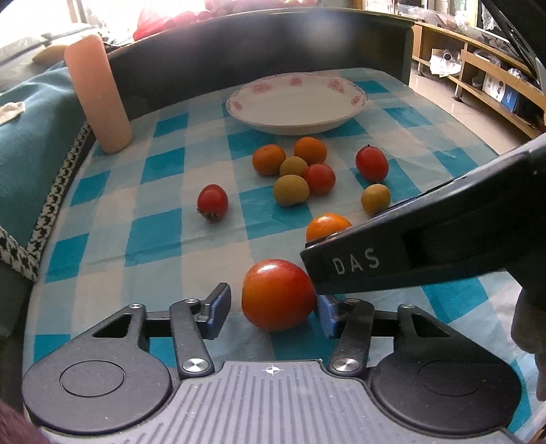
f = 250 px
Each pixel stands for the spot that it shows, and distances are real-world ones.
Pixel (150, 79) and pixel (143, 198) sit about 0.256 m from each other.
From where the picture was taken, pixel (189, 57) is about 0.337 m away.
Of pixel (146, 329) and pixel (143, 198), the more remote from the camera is pixel (143, 198).
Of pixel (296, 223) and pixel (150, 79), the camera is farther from pixel (150, 79).
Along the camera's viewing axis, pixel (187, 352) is 0.069 m out.
